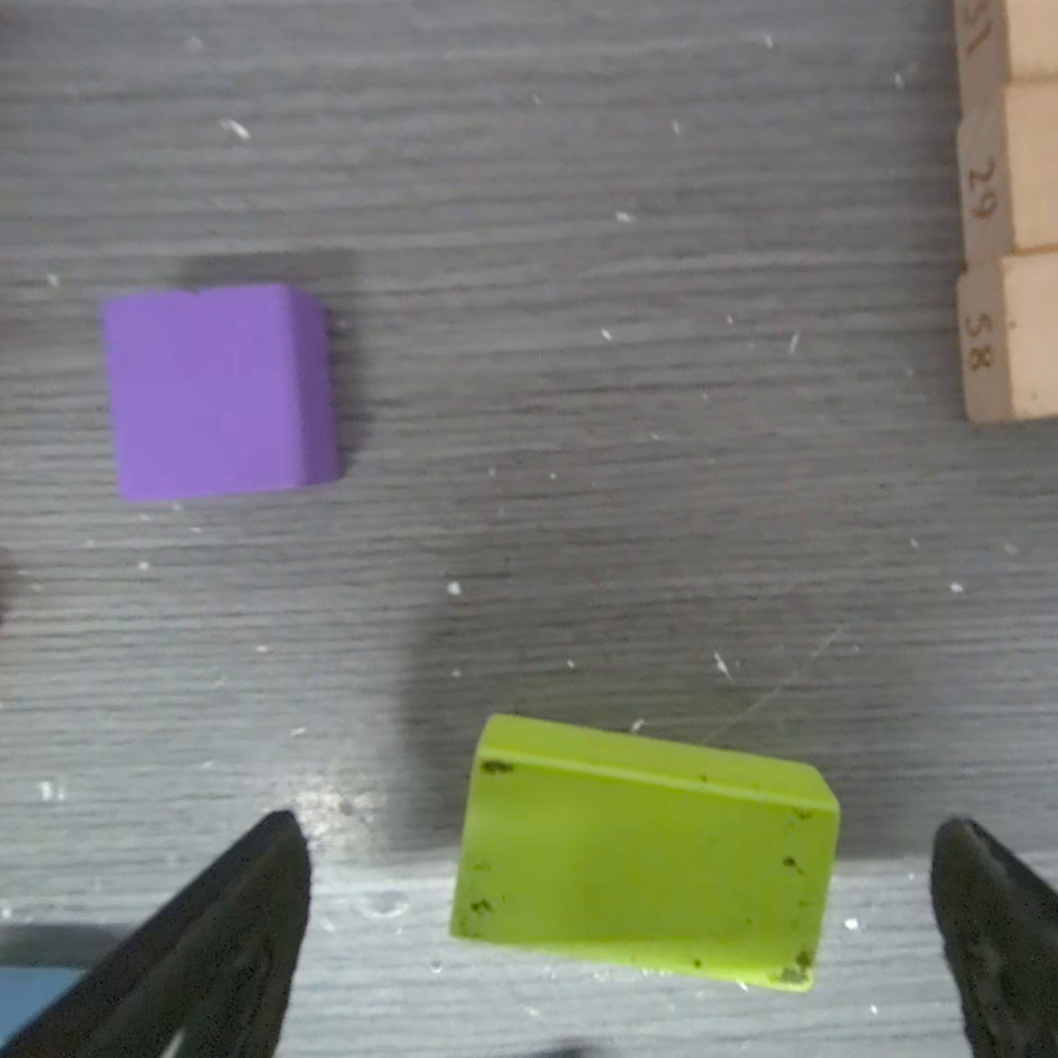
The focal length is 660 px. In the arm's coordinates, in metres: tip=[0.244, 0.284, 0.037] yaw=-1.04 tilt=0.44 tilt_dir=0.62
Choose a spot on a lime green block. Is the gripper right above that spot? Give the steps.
Lime green block: pixel (643, 854)
Where the gripper would land: (621, 807)
Error right in the image ≈ 0.004 m
Error up in the image ≈ -0.007 m
Image right, in the arm's axes = (cos(yaw), sin(yaw)) = (cos(-1.04), sin(-1.04)) = (0.506, -0.862)
Image up, in the arm's axes = (-sin(yaw), cos(yaw)) = (0.862, 0.506)
Move = error right × image right + error up × image up = 0.004 × (0.506, -0.862) + (-0.007) × (0.862, 0.506) = (-0.004, -0.007) m
Goal = tip + move = (0.244, 0.284) + (-0.004, -0.007) = (0.240, 0.277) m
Distance to move = √((-0.004)² + (-0.007)²) = 0.008 m
Lined up (within 0.02 m)? 0.008 < 0.02, so yes
